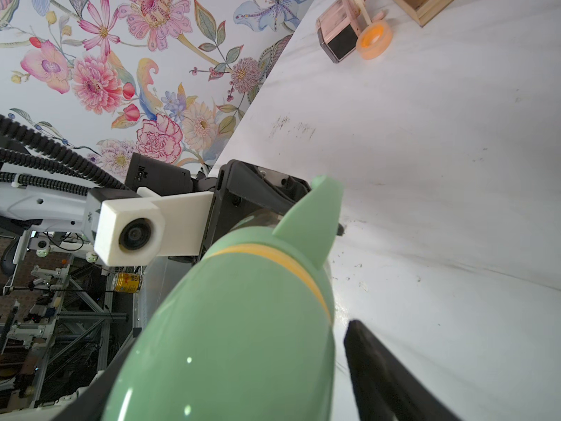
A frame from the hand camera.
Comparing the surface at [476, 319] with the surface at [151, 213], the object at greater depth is the surface at [476, 319].
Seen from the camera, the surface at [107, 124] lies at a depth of 56 cm.
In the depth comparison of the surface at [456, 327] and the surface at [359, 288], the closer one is the surface at [456, 327].
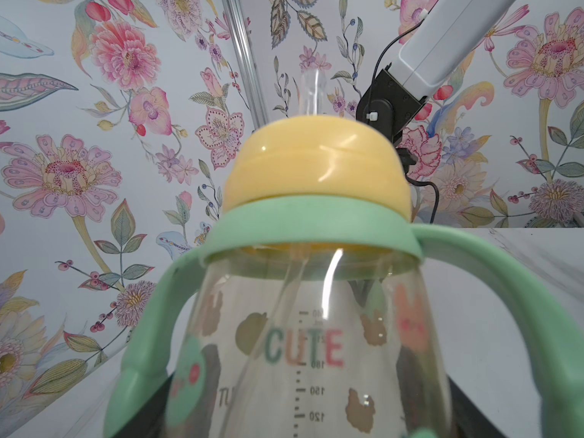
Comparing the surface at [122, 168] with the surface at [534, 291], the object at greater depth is the surface at [122, 168].
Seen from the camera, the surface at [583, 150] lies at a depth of 43 cm.
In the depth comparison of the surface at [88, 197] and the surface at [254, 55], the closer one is the surface at [88, 197].
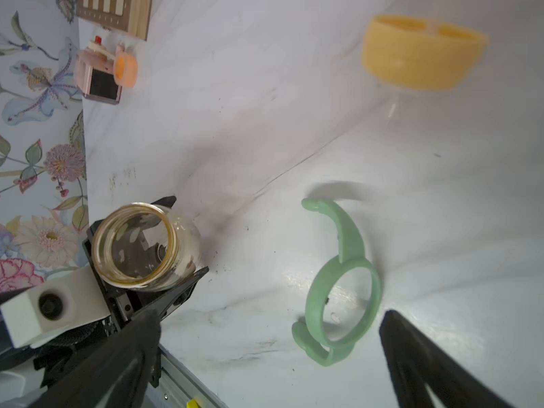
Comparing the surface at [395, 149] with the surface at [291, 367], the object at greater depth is the surface at [291, 367].
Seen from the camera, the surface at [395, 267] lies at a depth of 18 cm.
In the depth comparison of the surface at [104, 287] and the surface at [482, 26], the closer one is the surface at [482, 26].
